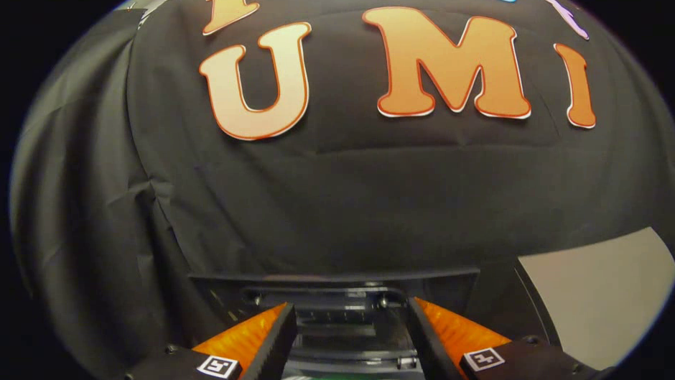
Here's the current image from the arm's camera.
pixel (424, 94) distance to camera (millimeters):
448
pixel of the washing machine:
Can't see any washing machine.
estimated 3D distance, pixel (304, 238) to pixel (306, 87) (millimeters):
456
